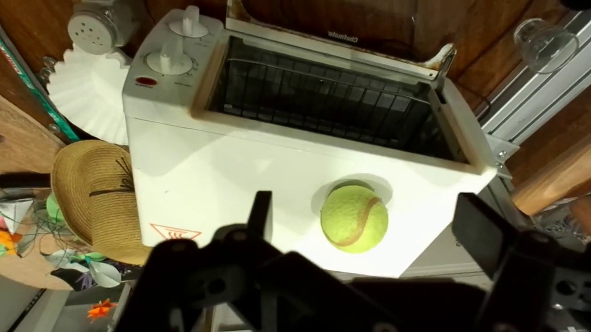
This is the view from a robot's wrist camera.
Q1. To group a napkin with the microwave at pixel (198, 171), which side of the photo, left or right, should it be placed on?
A1. left

Q2. Which side edge of the frame is the microwave at pixel (198, 171) farthest from: right or left?
A2. right

